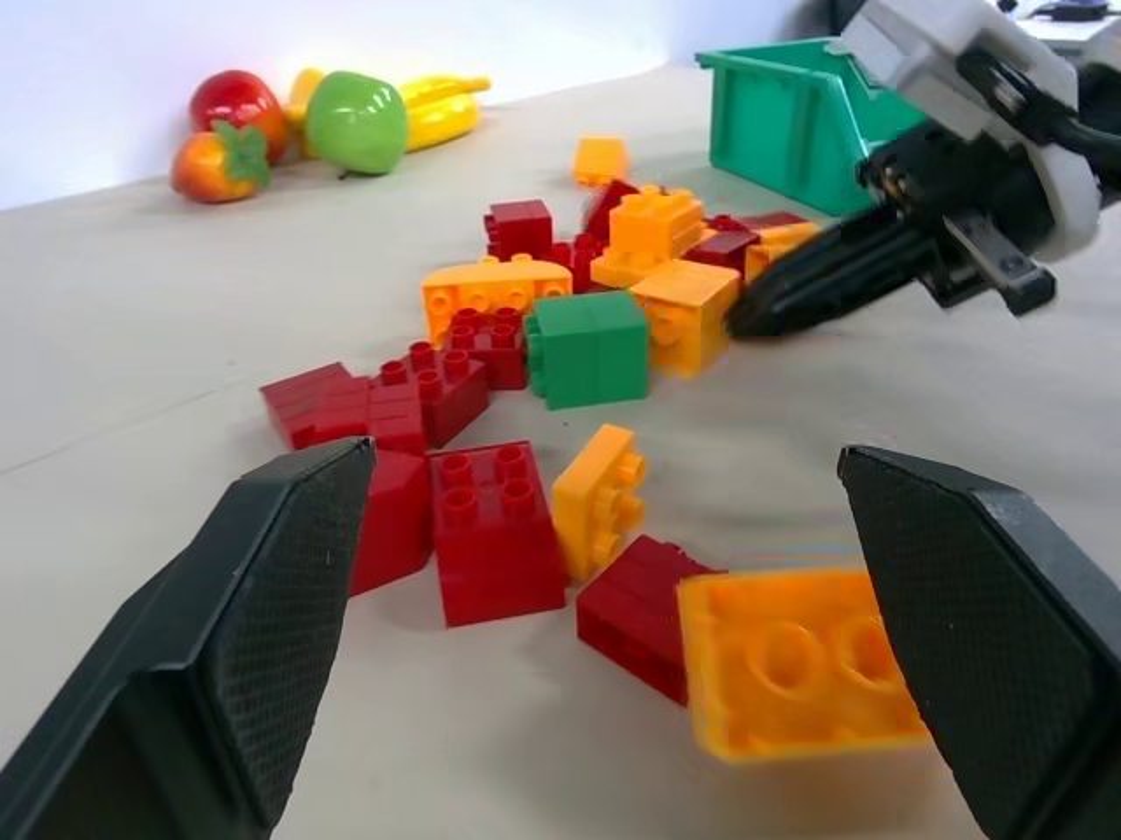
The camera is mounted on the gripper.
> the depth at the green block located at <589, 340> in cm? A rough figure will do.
Approximately 23 cm.
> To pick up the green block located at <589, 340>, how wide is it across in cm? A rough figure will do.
Around 4 cm across.
